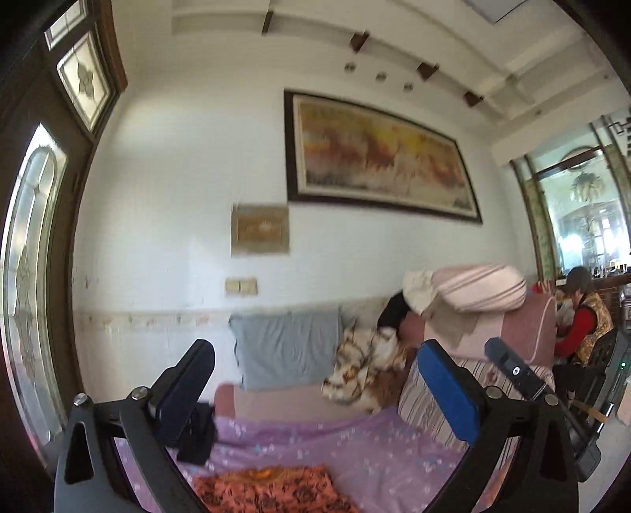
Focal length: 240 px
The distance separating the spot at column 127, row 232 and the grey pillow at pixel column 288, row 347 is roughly 3.7 feet.
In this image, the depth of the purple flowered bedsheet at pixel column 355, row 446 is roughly 2.6 feet.
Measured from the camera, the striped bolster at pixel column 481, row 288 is 1.9 feet away.
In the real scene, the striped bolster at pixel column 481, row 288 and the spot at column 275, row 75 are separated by 6.5 feet, point to point.
